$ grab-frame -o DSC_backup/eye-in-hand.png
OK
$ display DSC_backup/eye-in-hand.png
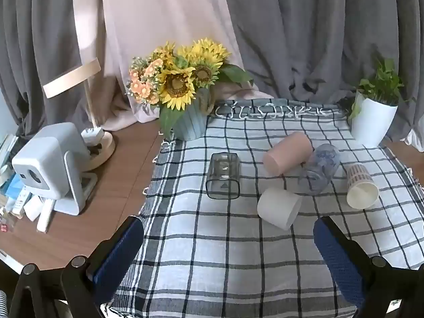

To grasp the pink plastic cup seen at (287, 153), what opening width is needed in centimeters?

The pink plastic cup seen at (287, 153): about 6.8 centimetres.

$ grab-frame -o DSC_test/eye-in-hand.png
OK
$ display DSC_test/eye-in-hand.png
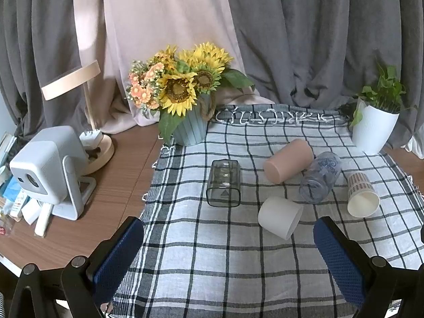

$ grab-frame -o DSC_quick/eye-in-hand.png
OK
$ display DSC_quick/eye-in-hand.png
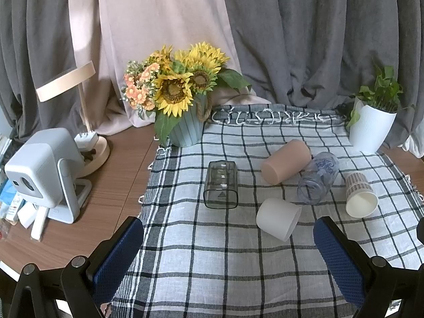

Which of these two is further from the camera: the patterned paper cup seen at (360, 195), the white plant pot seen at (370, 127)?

The white plant pot, by depth.

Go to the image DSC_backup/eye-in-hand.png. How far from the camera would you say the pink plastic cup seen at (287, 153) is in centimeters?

I'd say 44.7 centimetres.

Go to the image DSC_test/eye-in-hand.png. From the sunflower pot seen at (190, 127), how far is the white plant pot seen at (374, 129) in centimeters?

Somewhere around 52.0 centimetres.

